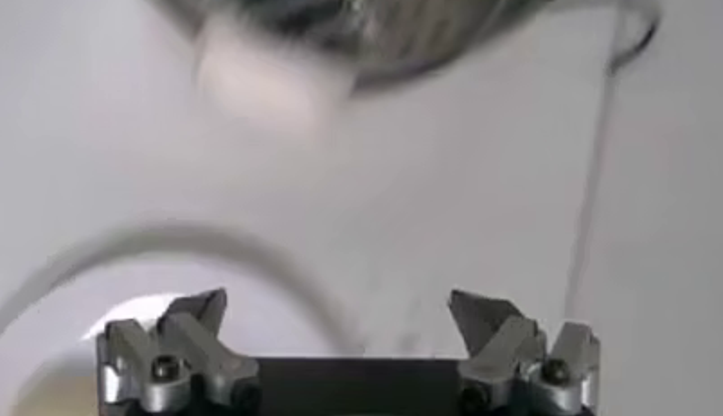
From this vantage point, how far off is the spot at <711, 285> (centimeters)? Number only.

61.7

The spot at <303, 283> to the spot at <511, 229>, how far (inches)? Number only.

7.8

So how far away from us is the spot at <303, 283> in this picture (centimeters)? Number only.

50.3

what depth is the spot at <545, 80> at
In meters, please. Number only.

0.563

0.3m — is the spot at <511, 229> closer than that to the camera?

No.

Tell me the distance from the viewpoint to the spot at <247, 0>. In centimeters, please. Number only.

35.0

